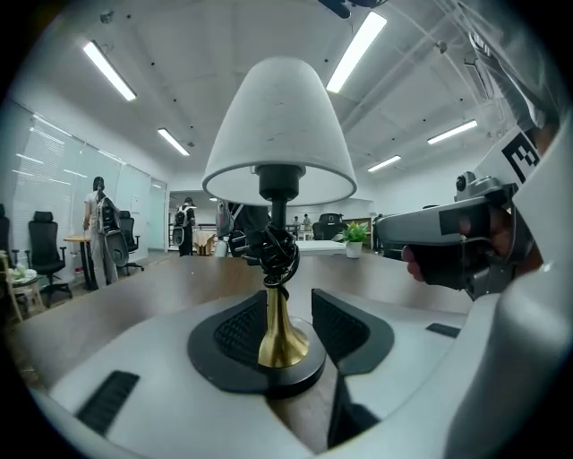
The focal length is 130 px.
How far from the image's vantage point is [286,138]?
3.15 inches

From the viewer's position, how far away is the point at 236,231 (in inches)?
42.80

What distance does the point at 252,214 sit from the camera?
114.0 cm

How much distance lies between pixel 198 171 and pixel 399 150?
659.2cm

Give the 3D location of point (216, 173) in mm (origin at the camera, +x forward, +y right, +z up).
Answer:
(90, -53, 40)

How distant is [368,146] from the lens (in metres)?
3.458

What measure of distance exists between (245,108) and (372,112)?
147.75 inches

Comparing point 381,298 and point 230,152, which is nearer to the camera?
point 230,152

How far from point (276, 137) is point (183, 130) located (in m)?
4.742

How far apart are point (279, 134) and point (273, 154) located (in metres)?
0.018

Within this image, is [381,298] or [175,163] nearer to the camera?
[381,298]

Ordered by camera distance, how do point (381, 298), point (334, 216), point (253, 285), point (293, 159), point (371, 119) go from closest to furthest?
point (293, 159), point (381, 298), point (253, 285), point (334, 216), point (371, 119)

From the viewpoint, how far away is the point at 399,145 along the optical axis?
9.745 feet

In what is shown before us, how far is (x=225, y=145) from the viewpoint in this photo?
88 millimetres

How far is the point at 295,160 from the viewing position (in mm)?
79

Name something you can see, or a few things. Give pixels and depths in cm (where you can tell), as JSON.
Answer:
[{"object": "brass stem", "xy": [282, 333]}, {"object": "lamp", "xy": [278, 126], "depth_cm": 8.1}]

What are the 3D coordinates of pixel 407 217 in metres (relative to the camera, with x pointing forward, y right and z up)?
(0.087, 0.096, 0.008)

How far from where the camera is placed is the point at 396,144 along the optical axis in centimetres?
299.9
